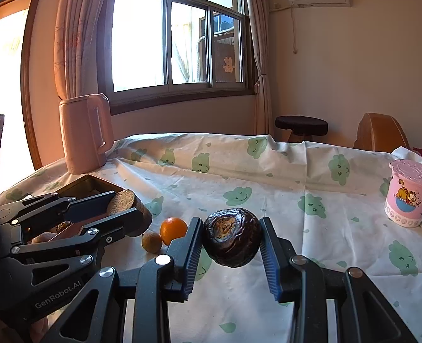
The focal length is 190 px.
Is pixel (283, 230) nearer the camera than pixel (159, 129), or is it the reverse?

Should be pixel (283, 230).

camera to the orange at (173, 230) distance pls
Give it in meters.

Approximately 0.214 m.

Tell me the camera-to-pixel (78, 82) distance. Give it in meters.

About 0.813 m.

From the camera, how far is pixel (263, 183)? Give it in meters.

Its depth is about 0.348 m.

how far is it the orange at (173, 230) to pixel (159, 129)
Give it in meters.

That's roughly 1.337 m.

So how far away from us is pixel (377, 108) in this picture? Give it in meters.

Depth: 1.480 m.

